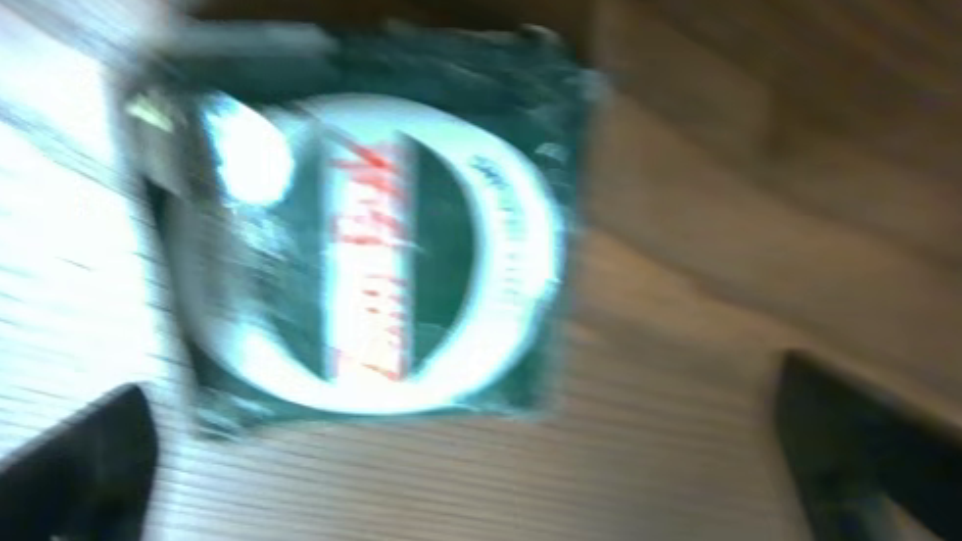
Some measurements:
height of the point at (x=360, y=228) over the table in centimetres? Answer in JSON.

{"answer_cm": 2.5}

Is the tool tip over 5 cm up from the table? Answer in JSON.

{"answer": false}

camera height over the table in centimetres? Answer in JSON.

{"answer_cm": 10.3}

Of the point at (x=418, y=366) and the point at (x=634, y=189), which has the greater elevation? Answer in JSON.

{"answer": "point at (x=418, y=366)"}

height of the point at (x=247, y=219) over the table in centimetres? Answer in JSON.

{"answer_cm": 2.6}

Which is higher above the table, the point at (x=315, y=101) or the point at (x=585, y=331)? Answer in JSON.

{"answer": "point at (x=315, y=101)"}

